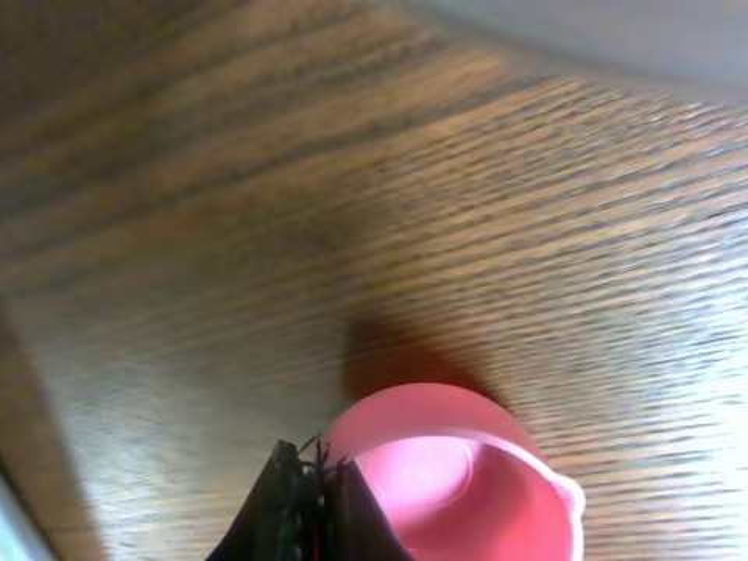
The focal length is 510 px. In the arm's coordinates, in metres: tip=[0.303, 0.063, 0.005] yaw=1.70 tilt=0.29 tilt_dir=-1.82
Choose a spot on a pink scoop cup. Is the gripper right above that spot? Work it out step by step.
Pink scoop cup: pixel (477, 505)
Spot straight below the gripper: (339, 419)
Offset right in the picture: about 0.030 m
Offset up in the picture: about -0.013 m
Picture right, in the arm's axes = (cos(yaw), sin(yaw)) = (cos(1.70), sin(1.70)) = (-0.129, 0.992)
Picture up, in the arm's axes = (-sin(yaw), cos(yaw)) = (-0.992, -0.129)
Move = offset right * picture right + offset up * picture up = 0.030 * (-0.129, 0.992) + (-0.013) * (-0.992, -0.129) = (0.009, 0.031) m
Goal = tip + move = (0.303, 0.063) + (0.009, 0.031) = (0.312, 0.094) m
Length of the move = sqrt(0.009^2 + 0.031^2) = 0.032 m
Lined up (within 0.02 m)? 0.032 >= 0.02, so no
